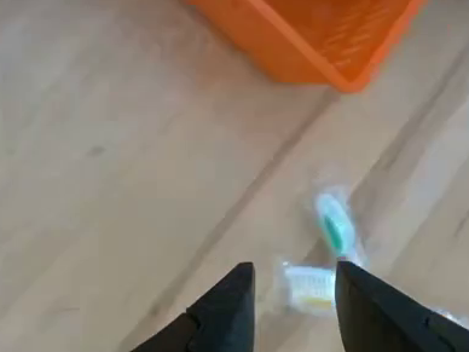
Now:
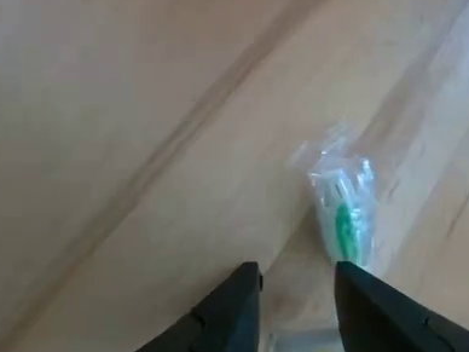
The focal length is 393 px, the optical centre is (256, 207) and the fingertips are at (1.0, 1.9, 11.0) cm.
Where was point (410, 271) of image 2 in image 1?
[419, 263]
